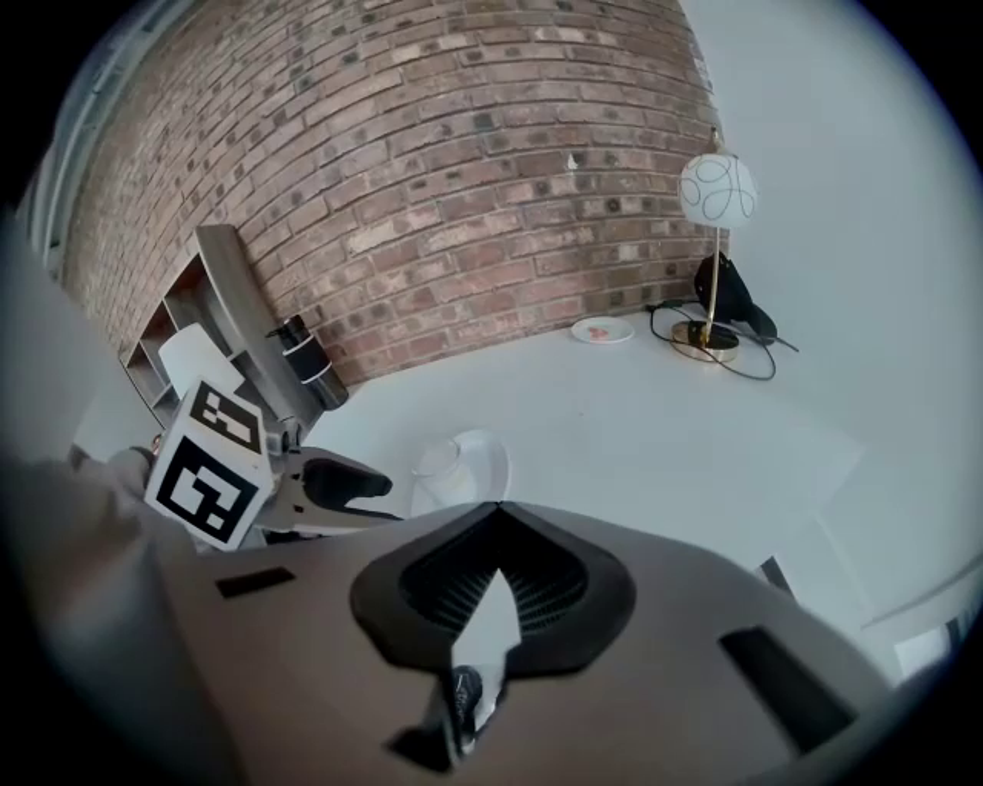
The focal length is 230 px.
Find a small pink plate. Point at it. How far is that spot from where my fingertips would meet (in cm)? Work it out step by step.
Where the fingertips would meet: at (484, 500), depth ≈ 10.7 cm
Small pink plate: at (602, 330), depth ≈ 52.6 cm
Forward = object depth - fingertip depth = 52.6 - 10.7 = 41.9 cm
Right of the fingertips ≈ 25.8 cm
Down from the fingertips ≈ -20.1 cm
Straight-line distance = √(forward² + right² + down²) = √(41.9² + 25.8² + (-20.1)²) = 53.2 cm
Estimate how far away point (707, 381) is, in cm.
32.4
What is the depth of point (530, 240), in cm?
47.2
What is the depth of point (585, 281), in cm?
53.6
